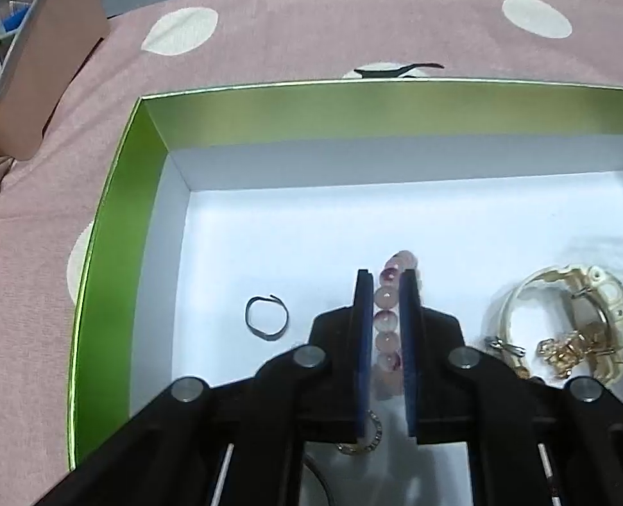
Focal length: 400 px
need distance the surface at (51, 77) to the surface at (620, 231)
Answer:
16.3 inches
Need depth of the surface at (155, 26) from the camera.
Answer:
11.3 inches
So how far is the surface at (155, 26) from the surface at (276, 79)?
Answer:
5.8 inches
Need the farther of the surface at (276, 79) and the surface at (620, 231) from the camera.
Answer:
The surface at (276, 79)
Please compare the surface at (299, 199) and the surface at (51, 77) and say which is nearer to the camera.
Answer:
The surface at (299, 199)
